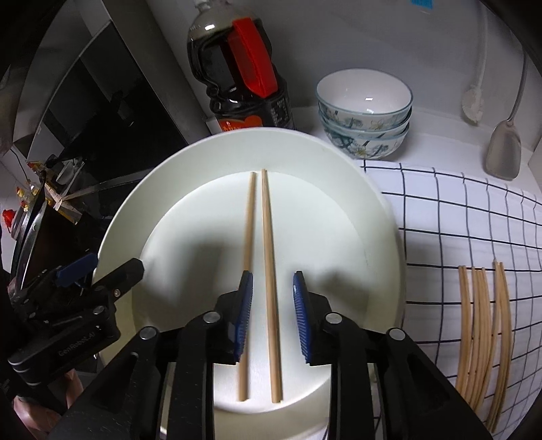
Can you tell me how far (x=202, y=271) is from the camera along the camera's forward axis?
0.201m

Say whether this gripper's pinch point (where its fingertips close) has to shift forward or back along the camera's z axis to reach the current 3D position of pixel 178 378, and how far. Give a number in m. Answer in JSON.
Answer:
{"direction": "back", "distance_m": 0.084}

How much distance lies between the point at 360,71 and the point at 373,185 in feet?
0.628

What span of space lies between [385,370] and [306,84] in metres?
0.336

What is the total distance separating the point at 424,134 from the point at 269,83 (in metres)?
0.268

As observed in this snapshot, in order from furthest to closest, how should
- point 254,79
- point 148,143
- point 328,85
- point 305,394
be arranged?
point 148,143 → point 328,85 → point 254,79 → point 305,394

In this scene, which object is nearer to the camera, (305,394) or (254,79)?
(305,394)

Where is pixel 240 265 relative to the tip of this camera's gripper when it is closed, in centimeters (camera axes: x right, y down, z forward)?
(-3.2, -0.4, 6.5)

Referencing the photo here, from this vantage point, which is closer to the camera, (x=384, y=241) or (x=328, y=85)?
(x=384, y=241)

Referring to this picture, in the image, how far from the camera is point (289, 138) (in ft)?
0.618

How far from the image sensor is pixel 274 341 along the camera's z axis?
153 millimetres

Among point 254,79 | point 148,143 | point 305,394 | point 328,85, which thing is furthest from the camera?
point 148,143

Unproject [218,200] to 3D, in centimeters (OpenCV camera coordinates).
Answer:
(-6.4, -3.6, 24.0)

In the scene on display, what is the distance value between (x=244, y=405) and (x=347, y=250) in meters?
0.165

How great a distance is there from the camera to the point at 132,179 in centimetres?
38.5

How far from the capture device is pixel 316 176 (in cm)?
20.1

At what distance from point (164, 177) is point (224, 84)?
0.434ft

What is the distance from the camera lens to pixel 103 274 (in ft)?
0.576

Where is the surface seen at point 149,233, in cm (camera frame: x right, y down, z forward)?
(-16.3, 0.3, 24.1)

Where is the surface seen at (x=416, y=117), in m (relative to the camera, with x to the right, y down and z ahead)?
(0.232, -0.183, 0.239)

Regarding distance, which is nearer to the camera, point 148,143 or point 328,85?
point 328,85

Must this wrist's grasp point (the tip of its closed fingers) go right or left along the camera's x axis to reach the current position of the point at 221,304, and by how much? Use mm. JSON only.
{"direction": "left", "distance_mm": 25}

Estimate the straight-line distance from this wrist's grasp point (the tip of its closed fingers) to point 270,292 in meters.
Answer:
0.047

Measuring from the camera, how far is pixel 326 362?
0.067m

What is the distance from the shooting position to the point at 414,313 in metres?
0.153

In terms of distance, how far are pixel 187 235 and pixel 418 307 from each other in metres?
0.258

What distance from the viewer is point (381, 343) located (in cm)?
6.6
